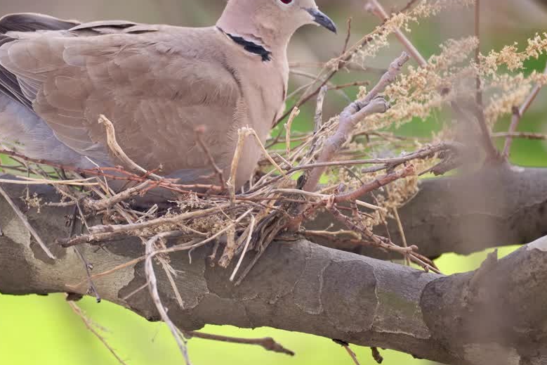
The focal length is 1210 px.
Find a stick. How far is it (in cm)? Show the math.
Pixel: (243, 340)
Edges: (184, 331), (295, 353)
Size in the image = sqrt((295 - 184)^2 + (353 - 331)^2) = 113 px
Real size ≈ 6.0 cm
Distance from the camera = focal length * real size / size in the image = 1210 * 6.0 / 113 = 64.2 cm
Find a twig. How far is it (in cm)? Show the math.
Pixel: (133, 227)
Edges: (59, 243), (221, 209)
Size in the image = sqrt((221 - 59)^2 + (243 - 209)^2) = 166 px
Real size ≈ 7.9 cm
Distance from the camera = focal length * real size / size in the image = 1210 * 7.9 / 166 = 57.6 cm
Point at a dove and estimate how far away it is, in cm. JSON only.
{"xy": [112, 77], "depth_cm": 67.6}
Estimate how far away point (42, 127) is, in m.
0.697
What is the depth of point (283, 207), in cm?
61.3
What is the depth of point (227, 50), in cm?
71.4
